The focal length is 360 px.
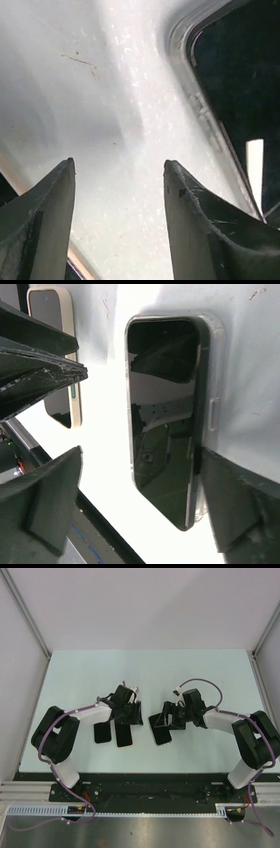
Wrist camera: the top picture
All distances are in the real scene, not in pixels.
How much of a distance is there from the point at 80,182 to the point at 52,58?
0.194 feet

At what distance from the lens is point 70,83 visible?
0.478 feet

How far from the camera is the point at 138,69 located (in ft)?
0.51

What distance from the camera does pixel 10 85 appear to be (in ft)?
0.45

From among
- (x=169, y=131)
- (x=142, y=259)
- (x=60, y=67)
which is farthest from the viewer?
(x=142, y=259)

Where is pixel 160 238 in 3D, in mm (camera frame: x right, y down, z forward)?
(11, 55, 205)

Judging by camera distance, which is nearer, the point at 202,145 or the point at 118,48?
the point at 118,48

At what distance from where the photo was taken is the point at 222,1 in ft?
0.52

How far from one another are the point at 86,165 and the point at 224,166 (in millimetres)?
81

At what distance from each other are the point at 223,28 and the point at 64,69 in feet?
0.22

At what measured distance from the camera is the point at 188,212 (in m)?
0.10

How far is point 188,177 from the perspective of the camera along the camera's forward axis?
4.80 inches

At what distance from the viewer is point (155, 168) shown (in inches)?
7.19

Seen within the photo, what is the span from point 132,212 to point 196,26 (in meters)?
0.10

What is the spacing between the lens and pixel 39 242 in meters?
0.09

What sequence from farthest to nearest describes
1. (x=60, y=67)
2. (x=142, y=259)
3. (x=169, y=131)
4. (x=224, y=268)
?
1. (x=142, y=259)
2. (x=169, y=131)
3. (x=60, y=67)
4. (x=224, y=268)

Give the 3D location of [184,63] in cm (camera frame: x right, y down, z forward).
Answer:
(2.0, -3.4, 16.0)

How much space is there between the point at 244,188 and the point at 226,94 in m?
0.06

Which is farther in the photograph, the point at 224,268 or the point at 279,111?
the point at 279,111

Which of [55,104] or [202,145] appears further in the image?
[202,145]

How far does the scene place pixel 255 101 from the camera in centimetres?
17.2

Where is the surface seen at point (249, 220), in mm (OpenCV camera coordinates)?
(26, 19, 88)

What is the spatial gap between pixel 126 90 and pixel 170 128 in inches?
1.26
